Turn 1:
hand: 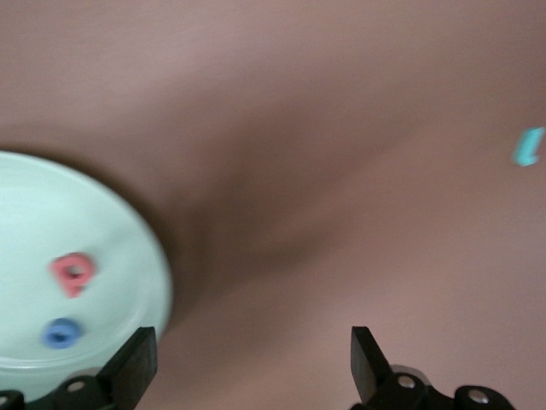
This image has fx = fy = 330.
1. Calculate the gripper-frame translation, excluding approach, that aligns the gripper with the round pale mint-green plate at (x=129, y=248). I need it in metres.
left: 0.096 metres; up: 0.027 metres
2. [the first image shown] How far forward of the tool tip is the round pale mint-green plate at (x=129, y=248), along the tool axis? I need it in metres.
0.077 metres
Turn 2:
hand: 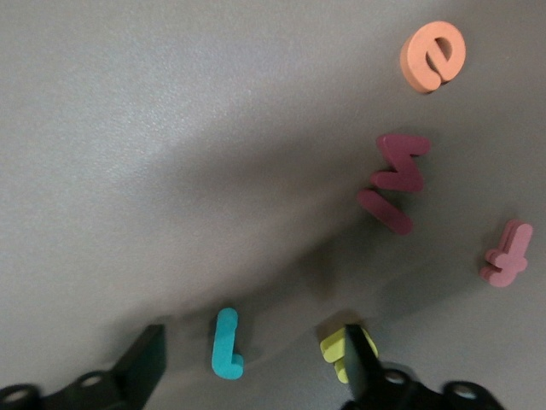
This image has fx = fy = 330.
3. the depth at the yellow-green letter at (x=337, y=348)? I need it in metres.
0.159 metres
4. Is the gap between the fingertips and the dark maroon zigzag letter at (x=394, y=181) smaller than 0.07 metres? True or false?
false
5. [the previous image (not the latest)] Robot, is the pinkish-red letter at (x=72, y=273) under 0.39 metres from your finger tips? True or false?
true
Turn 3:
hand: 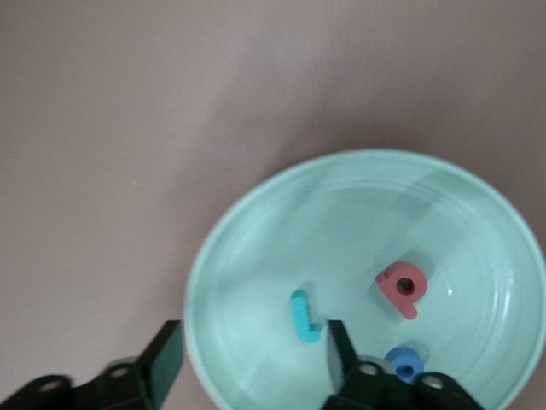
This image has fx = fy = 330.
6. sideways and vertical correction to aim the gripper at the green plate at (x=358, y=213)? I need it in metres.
right: 0.056 metres; up: 0.058 metres
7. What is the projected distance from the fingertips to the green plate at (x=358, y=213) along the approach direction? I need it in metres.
0.022 metres
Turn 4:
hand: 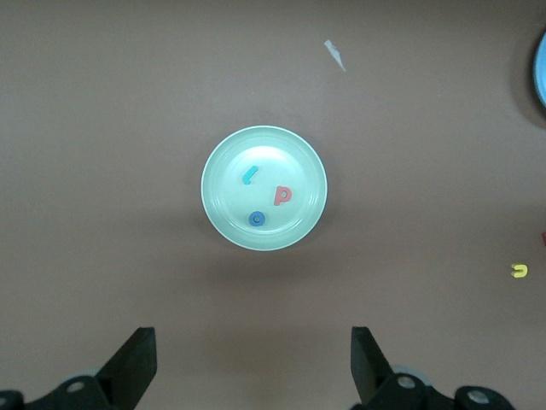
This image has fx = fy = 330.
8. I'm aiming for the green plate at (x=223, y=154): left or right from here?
left
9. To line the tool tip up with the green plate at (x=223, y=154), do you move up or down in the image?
up
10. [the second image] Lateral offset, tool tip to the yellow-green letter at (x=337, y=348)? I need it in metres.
right: 0.040 metres
